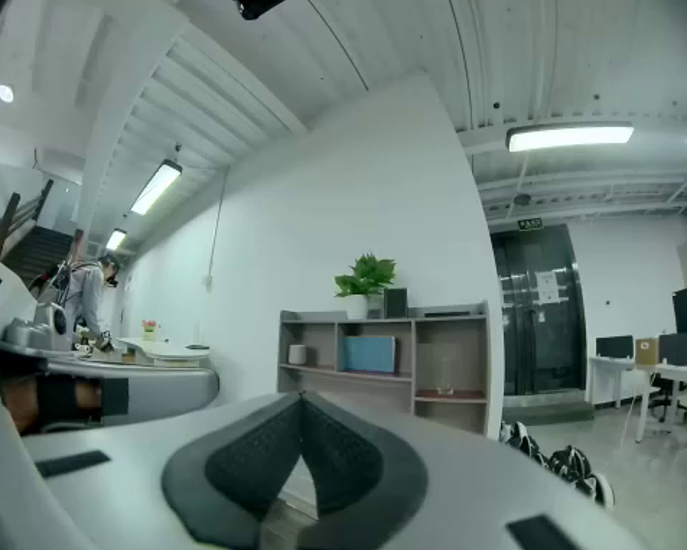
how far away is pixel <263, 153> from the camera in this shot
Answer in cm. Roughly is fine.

Approximately 175 cm.

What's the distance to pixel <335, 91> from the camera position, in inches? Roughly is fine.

It's about 55 in away.

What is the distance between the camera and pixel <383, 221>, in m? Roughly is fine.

I'd say 1.06 m.

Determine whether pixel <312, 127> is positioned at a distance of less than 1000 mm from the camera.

no

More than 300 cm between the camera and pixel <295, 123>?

no

